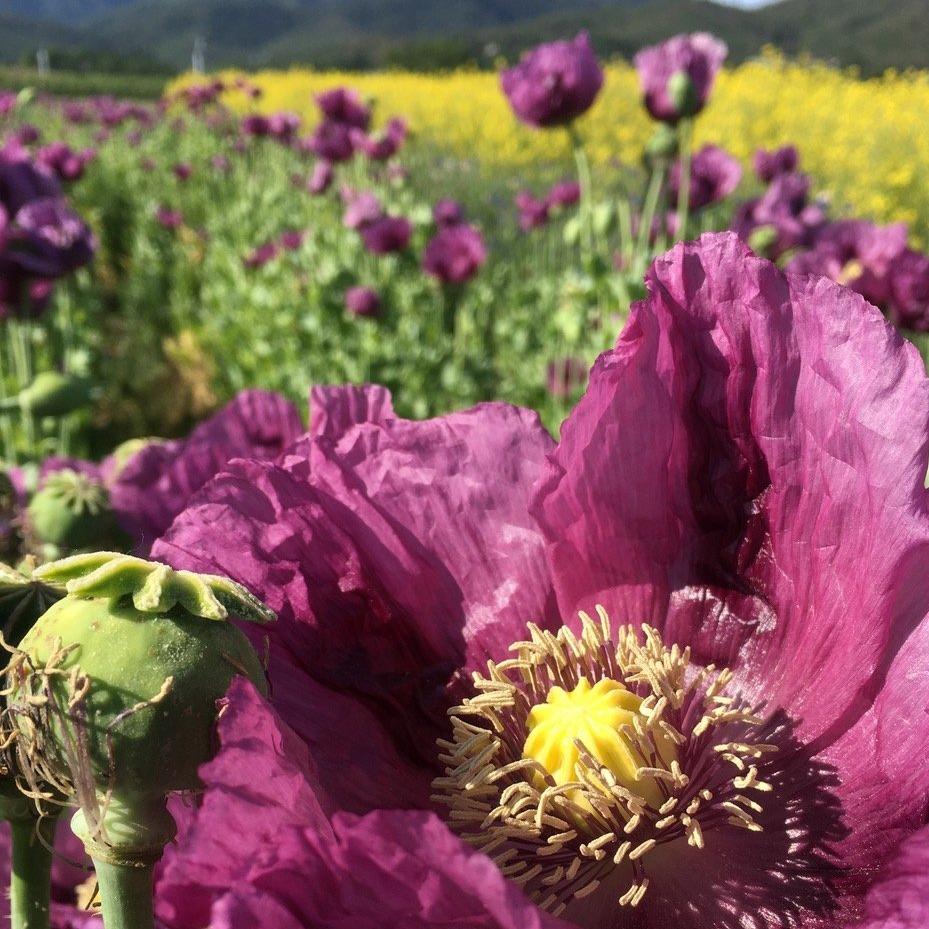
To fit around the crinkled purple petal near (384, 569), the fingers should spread 2.3 inches.
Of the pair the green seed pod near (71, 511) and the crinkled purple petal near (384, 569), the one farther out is the green seed pod.
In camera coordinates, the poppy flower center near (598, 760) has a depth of 10.8 inches.
